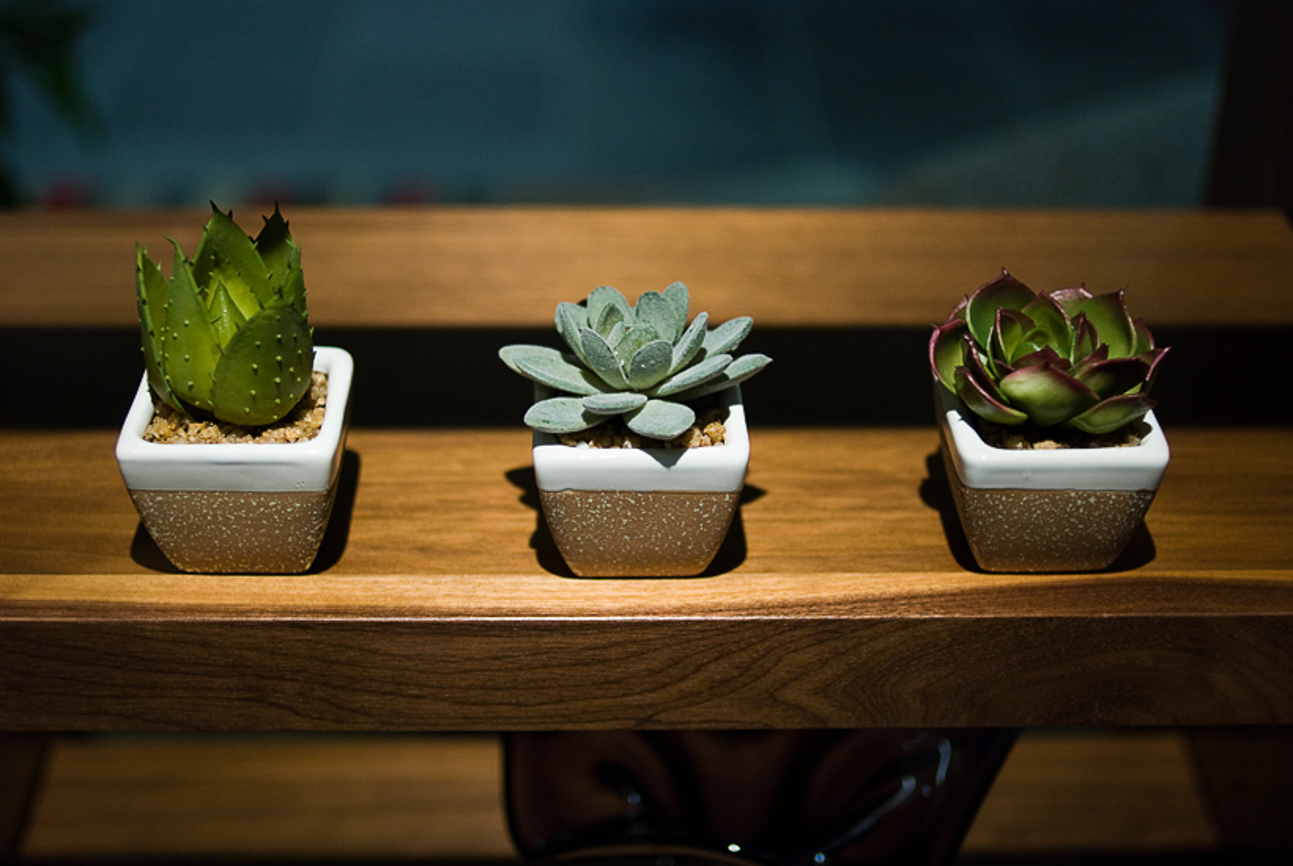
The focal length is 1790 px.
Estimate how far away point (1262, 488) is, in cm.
63.6
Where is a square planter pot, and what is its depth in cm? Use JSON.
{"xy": [240, 488], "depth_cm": 54.4}
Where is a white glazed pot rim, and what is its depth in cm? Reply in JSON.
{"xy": [240, 457], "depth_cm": 53.7}
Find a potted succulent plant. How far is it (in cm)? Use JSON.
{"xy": [233, 407], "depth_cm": 54.6}
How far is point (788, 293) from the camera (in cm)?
71.6
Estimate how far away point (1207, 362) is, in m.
0.71
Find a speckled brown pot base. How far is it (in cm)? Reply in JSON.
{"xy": [1046, 525], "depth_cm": 56.0}
